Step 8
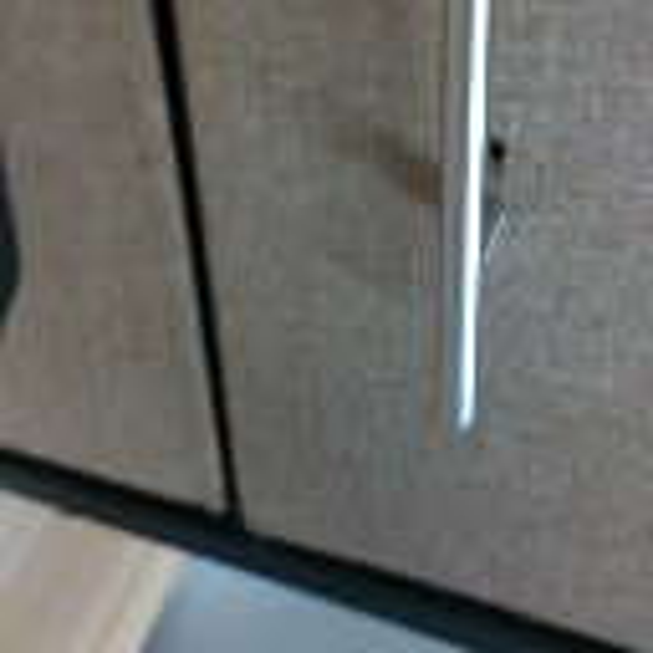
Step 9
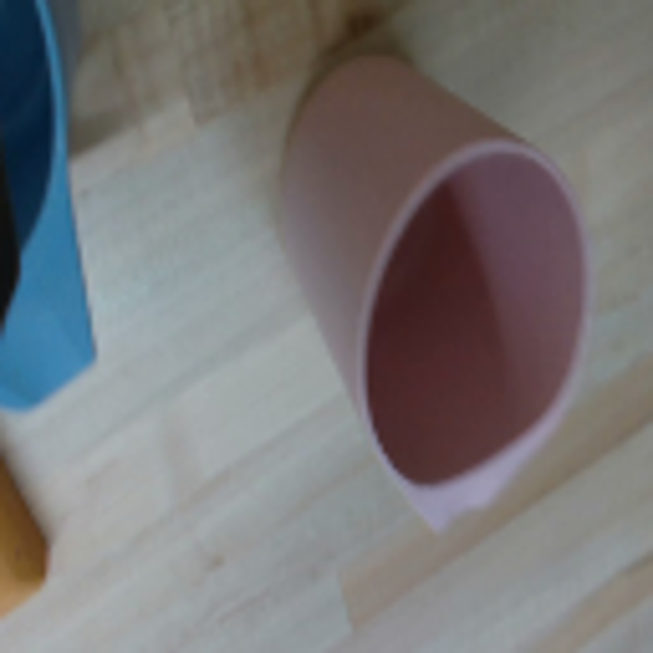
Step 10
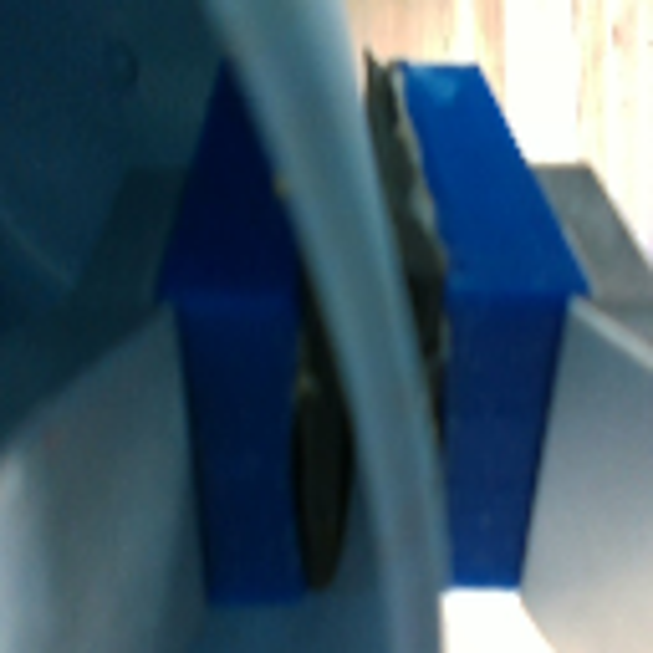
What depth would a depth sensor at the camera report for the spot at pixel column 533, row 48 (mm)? around 621 mm
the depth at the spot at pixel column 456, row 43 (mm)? around 622 mm
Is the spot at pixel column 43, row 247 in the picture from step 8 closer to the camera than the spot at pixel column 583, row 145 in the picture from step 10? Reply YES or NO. YES
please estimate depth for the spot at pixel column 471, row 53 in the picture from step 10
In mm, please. around 623 mm
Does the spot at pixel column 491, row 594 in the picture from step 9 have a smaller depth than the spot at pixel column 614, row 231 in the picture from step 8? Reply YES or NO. NO
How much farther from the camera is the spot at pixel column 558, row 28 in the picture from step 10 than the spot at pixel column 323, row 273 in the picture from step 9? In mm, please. 413 mm
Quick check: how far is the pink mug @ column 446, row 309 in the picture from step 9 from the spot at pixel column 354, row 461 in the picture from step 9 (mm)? around 83 mm
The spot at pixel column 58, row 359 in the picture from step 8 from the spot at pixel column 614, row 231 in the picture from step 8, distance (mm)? around 227 mm
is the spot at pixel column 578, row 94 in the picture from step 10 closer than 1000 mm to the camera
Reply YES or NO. YES
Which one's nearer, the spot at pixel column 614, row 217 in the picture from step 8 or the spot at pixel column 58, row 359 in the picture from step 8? the spot at pixel column 614, row 217 in the picture from step 8
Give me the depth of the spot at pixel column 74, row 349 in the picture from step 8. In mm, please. around 276 mm
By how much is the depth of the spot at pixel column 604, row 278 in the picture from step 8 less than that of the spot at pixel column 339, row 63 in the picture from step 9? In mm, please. 65 mm
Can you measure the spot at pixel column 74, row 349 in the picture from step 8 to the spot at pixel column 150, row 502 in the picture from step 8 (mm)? around 65 mm
